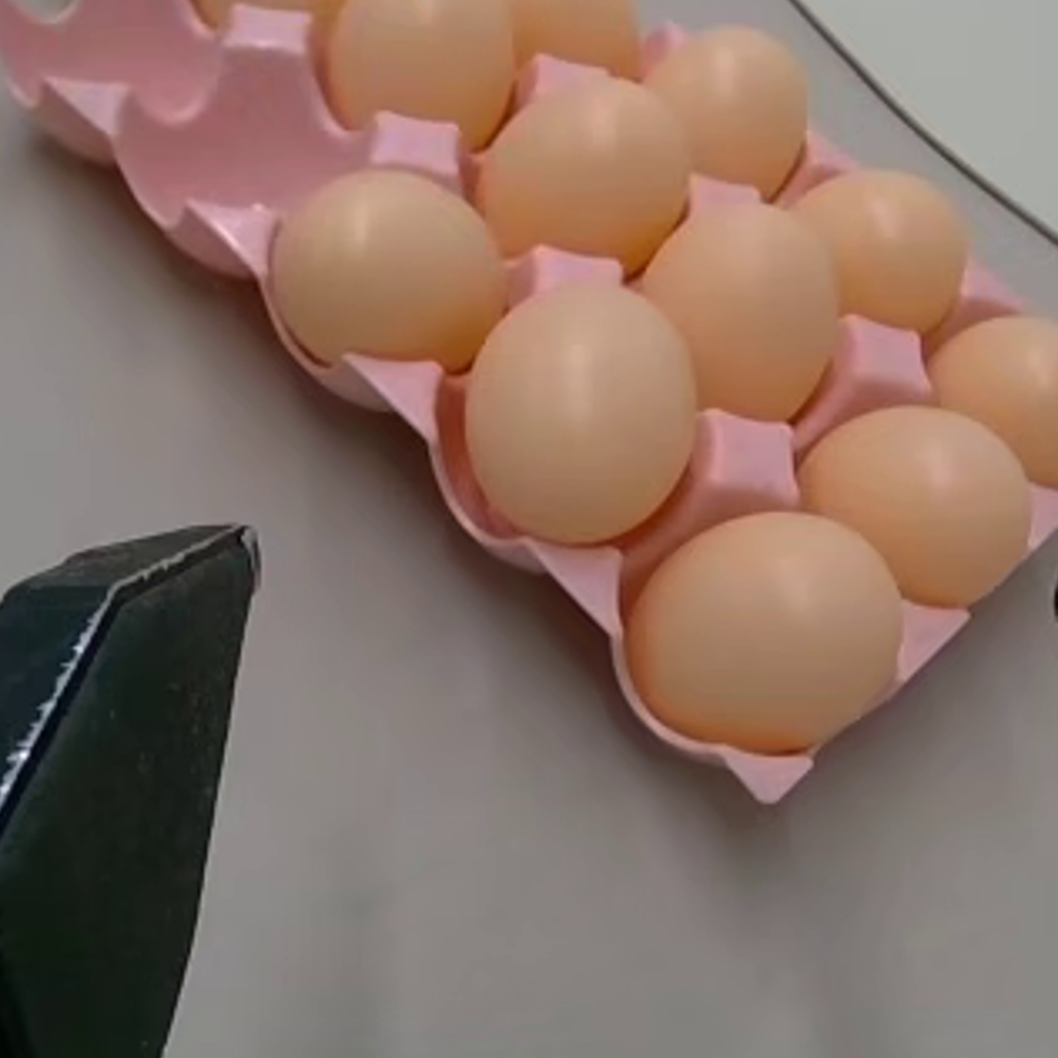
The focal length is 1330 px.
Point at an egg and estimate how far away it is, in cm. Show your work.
Pixel: (761, 637)
Endpoints: (627, 632), (898, 632)
Size in pixels = 898 - 627 = 271 px
Real size ≈ 4.3 cm
Depth = focal length × real size / size in pixels = 1330 × 4.3 / 271 = 21.1 cm
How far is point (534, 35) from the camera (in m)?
0.295
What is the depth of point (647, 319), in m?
0.224
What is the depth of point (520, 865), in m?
0.213
